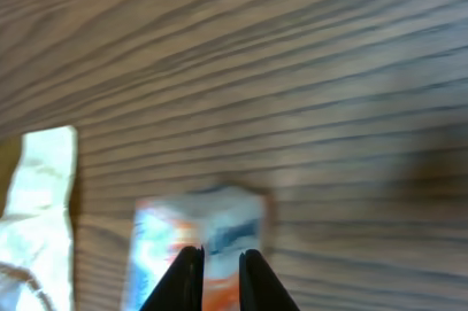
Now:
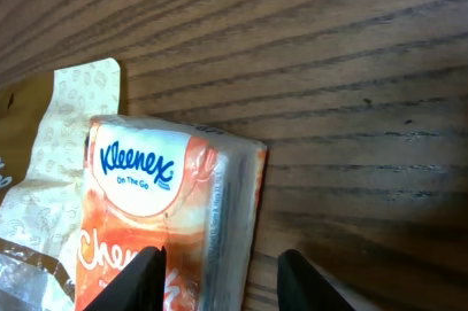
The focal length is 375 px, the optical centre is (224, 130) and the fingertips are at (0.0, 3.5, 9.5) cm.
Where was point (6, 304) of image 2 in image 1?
out of view
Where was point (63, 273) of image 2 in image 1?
[35, 281]
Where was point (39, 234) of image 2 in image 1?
[17, 254]
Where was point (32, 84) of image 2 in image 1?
[6, 144]
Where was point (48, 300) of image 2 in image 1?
[22, 304]
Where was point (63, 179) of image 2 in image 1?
[35, 212]
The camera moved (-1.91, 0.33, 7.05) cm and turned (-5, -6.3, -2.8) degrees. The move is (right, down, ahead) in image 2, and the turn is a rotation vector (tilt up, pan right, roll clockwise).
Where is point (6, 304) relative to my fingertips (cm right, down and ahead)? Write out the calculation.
In image 1: out of view, so can't triangulate
Depth ≈ 15.5 cm
Right of the camera = (x - centre x) * depth / focal length = (6 - 224) * 15.5 / 375 = -9.0 cm
Down from the camera = (y - centre y) * depth / focal length = (304 - 130) * 15.5 / 375 = 7.2 cm
Offset = (right, down, depth) - fingertips = (-9.0, 7.2, 15.5) - (0.0, 3.5, 9.5) = (-9.0, 3.7, 6.0) cm
Between the fingers? no
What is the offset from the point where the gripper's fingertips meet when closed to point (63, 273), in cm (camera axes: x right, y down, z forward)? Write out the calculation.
In image 1: (35, 281)
Lens distortion: small
With the camera's turn undone = (35, 281) rotated by (5, 6.3, 2.8) degrees = (83, 230)
Shift in y = 230 - 273 = -43 px
Pixels from centre = 230 - 130 = 100 px
Depth = (focal length * move down - pixels from centre * move ahead) / shift = (375 * 0.33 - 100 * 7.05) / (-43) = (123.75 - 705) / (-43) = -581.25 / (-43) = 13.5 cm
Right of the camera = (x - centre x) * depth / focal length = (63 - 224) * 13.5 / 375 = -5.8 cm
Down from the camera = (y - centre y) * depth / focal length = (273 - 130) * 13.5 / 375 = 5.1 cm
Offset = (right, down, depth) - fingertips = (-5.8, 5.1, 13.5) - (0.0, 3.5, 9.5) = (-5.8, 1.6, 4.0) cm
Between the fingers? no
